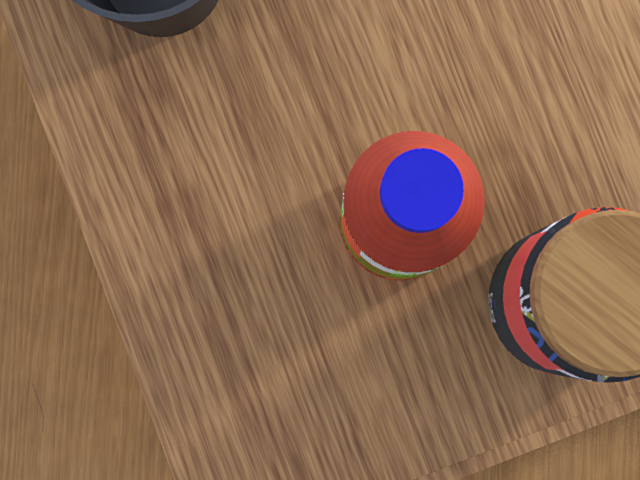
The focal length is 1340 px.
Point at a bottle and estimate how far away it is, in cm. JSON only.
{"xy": [410, 205], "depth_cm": 48.6}
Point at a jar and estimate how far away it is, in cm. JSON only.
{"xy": [573, 297], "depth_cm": 49.9}
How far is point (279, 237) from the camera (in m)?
0.623
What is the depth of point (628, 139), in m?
0.627
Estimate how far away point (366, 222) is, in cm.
51.6
